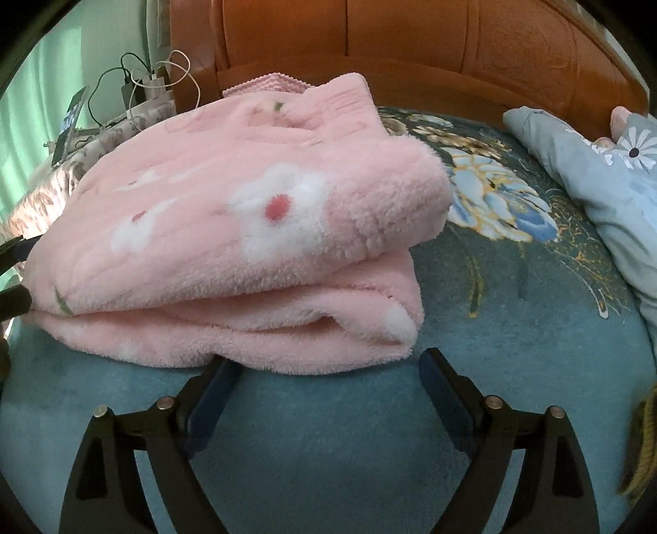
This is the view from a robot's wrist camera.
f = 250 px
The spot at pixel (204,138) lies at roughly 136 millimeters from the camera.
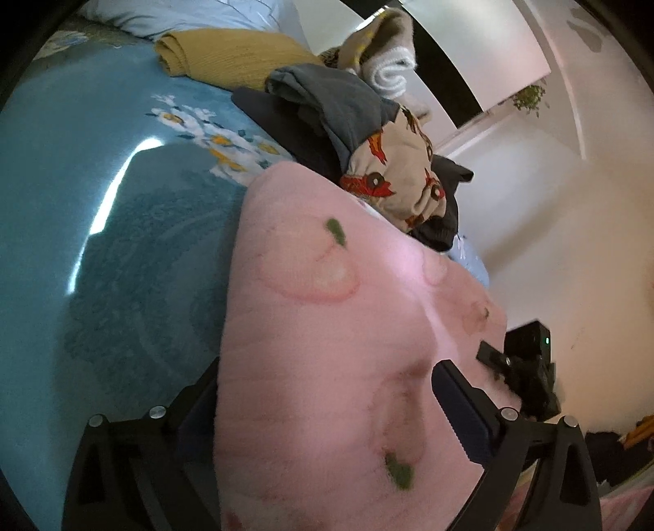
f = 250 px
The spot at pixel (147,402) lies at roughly 79 millimeters from the camera.
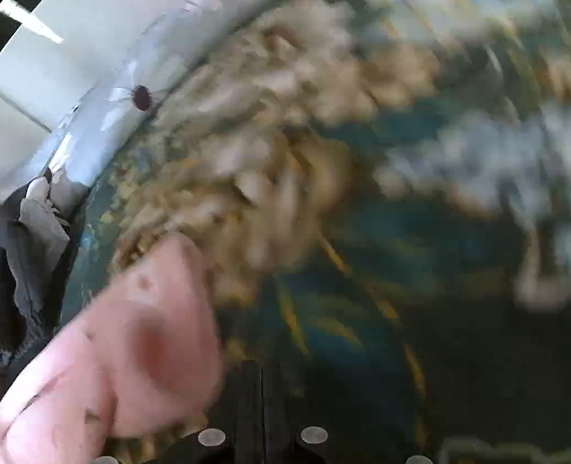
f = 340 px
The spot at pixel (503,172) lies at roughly 124 millimeters from the camera.
